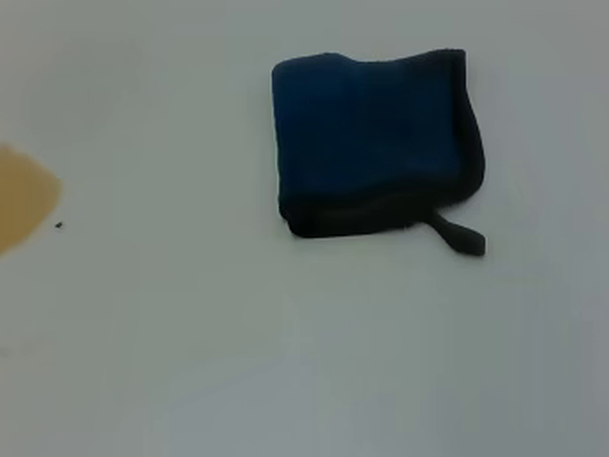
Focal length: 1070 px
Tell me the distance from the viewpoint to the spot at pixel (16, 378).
Roughly 53.5 cm from the viewpoint.
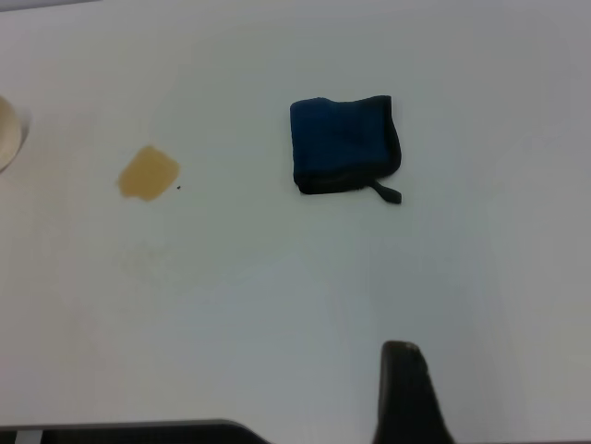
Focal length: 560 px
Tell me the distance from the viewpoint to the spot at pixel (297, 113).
Roughly 61.4 cm from the viewpoint.
